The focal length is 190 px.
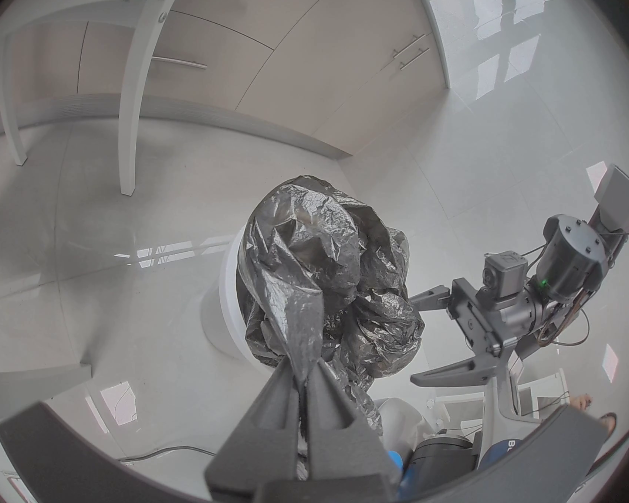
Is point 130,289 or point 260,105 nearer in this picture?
point 130,289

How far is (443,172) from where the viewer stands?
832mm

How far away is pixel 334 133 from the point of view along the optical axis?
82.9 centimetres

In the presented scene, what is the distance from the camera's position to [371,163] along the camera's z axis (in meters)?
1.046

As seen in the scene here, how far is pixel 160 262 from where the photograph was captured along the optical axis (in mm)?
313

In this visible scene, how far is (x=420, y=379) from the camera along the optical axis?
123 millimetres

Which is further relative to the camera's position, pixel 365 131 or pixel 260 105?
pixel 365 131

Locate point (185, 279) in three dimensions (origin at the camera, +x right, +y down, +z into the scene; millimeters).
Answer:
(-262, 57, 339)

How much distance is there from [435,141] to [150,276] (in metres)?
1.232

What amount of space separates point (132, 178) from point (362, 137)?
3.366 feet

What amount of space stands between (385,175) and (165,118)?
3.430ft

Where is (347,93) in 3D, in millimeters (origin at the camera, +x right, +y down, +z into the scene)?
(133, -602, 605)

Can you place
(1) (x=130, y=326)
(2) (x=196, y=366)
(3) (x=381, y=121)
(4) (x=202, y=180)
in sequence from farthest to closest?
(3) (x=381, y=121)
(4) (x=202, y=180)
(2) (x=196, y=366)
(1) (x=130, y=326)

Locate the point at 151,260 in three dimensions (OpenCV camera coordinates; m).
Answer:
(-0.320, 0.016, 0.301)

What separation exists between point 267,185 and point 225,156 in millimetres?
174

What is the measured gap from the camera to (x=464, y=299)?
0.558 feet

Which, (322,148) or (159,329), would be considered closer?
(159,329)

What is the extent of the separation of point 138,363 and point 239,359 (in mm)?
197

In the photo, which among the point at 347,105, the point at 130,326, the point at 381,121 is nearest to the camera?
the point at 130,326

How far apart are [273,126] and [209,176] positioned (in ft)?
1.277

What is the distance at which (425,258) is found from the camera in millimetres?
972

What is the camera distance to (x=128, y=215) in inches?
11.36

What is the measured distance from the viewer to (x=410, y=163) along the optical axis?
92.0 cm
